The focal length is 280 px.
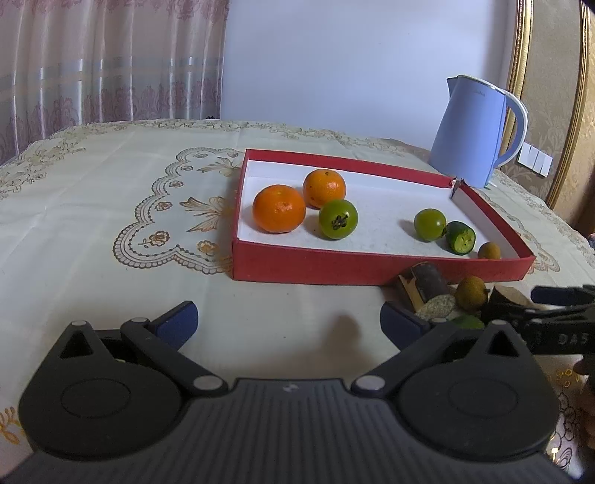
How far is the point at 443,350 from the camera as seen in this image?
0.242 ft

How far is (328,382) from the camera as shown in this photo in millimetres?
61

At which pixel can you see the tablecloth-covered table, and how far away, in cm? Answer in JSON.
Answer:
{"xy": [93, 231], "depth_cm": 20.5}

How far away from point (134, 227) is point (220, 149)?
231 mm

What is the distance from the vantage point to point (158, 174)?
0.31 meters

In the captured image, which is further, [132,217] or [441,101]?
[441,101]

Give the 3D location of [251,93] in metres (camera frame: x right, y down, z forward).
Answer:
(-0.179, -0.655, 1.146)

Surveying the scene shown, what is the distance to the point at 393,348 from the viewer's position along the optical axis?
0.509ft

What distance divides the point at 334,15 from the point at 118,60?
0.84 metres

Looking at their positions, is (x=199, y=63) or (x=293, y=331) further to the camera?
(x=199, y=63)

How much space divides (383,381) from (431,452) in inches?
0.99

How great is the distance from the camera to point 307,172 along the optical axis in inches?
13.24

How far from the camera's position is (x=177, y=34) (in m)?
0.84

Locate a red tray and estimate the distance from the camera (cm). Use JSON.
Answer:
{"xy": [335, 266], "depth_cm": 18.4}

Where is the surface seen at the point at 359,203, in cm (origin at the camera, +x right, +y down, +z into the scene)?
(7.9, -3.7, 31.1)

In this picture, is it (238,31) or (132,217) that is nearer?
(132,217)

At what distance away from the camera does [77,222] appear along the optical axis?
0.21 metres

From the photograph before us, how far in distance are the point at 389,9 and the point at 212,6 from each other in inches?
30.46

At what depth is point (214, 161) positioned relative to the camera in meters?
0.37
